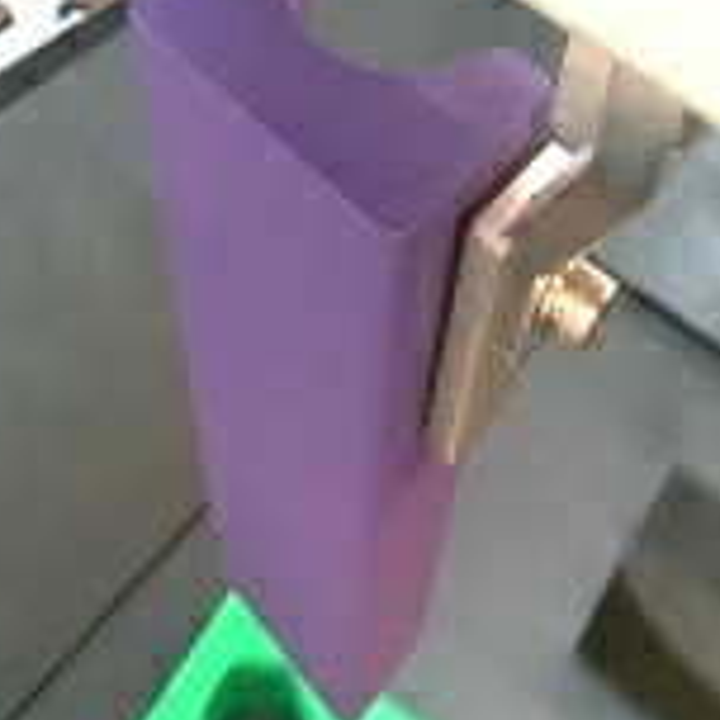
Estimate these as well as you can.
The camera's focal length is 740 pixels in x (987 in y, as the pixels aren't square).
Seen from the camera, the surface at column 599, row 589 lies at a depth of 45.7 centimetres.
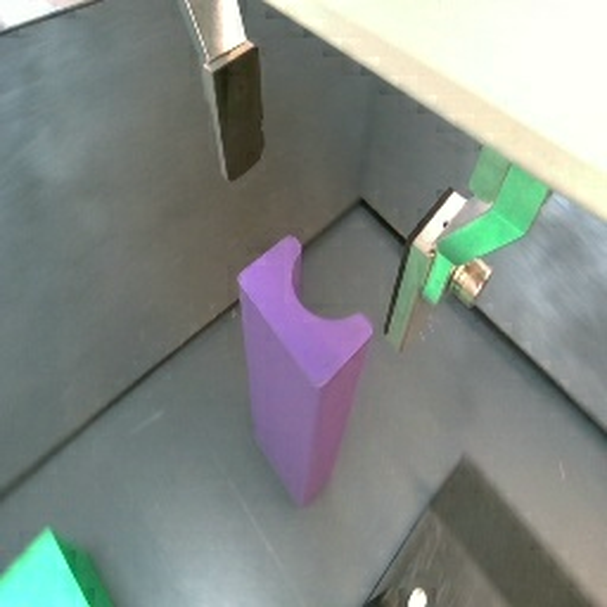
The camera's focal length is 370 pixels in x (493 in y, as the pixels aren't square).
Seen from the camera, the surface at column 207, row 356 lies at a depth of 32.8 centimetres.
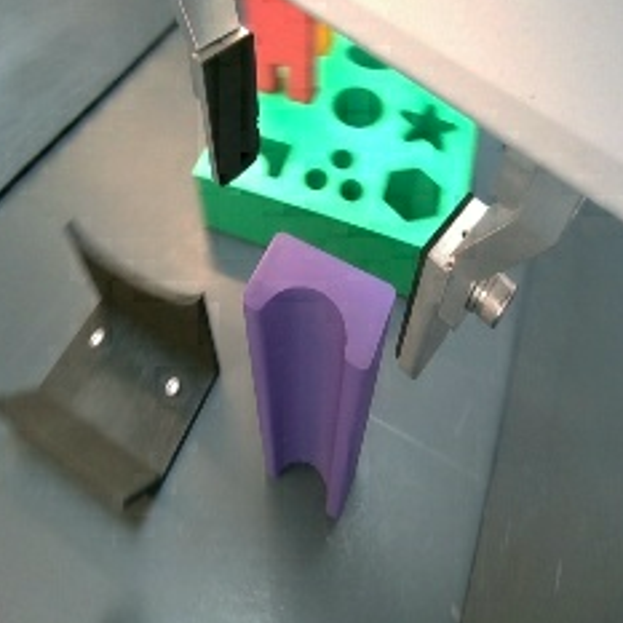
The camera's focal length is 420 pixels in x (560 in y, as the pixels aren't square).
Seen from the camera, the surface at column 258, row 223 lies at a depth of 37.6 centimetres.
